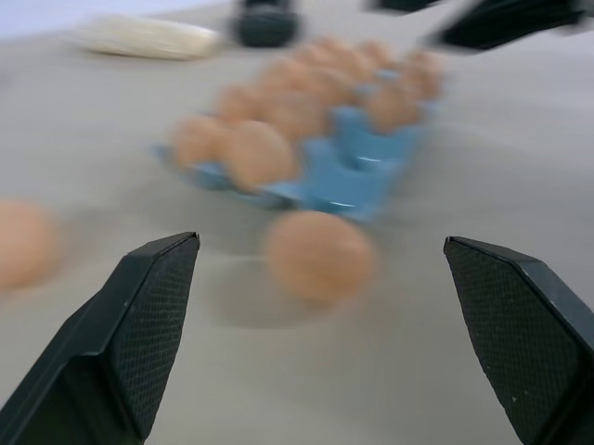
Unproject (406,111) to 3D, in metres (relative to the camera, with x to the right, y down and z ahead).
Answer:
(0.079, -0.080, 0.258)

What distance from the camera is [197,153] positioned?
0.24 m

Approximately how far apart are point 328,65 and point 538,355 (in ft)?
0.89

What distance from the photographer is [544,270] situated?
0.07 m

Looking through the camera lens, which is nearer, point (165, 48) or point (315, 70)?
point (315, 70)

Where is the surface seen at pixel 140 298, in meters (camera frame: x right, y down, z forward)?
(-0.028, 0.013, 0.065)

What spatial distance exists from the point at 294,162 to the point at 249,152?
0.089 ft

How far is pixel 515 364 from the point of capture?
7.0 centimetres

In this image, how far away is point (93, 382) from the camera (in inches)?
2.22

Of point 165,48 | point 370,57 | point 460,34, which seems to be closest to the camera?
point 460,34

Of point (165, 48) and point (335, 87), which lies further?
point (165, 48)

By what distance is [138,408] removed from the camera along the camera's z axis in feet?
0.21

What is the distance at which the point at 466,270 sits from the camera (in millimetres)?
91

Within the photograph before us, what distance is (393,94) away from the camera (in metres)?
0.26

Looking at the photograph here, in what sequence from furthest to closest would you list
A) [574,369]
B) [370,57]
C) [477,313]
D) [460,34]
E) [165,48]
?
[165,48] > [370,57] > [460,34] > [477,313] > [574,369]

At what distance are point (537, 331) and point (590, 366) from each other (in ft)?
0.03

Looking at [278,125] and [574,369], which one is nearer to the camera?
[574,369]

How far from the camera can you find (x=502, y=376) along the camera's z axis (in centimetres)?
7.4

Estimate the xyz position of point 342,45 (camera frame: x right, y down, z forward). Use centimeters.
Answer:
(4.0, -15.6, 31.7)

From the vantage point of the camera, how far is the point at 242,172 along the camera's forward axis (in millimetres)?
215

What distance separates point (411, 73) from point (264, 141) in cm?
15.7
